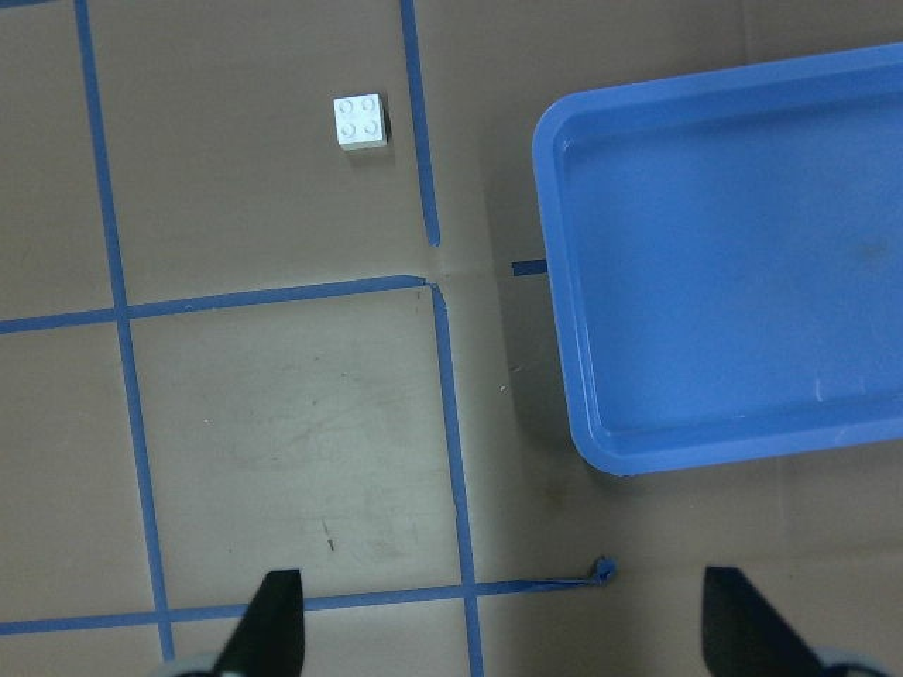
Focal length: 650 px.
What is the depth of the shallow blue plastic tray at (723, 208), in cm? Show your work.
Actual size ≈ 26.6 cm
Edge pixels: (713, 73), (767, 455)
Apparent size = √((767 - 713)² + (455 - 73)²) = 386 px
Distance from the camera = focal length · actual size / apparent size = 650 · 26.6 / 386 = 44.8 cm
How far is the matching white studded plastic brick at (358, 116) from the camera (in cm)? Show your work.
Actual size ≈ 3.5 cm
Edge pixels: (356, 97), (363, 147)
Apparent size = √((363 - 356)² + (147 - 97)²) = 50 px
Distance from the camera = focal length · actual size / apparent size = 650 · 3.5 / 50 = 45.5 cm
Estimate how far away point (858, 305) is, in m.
0.473
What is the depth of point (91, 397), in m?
0.505
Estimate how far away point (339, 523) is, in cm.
50.4
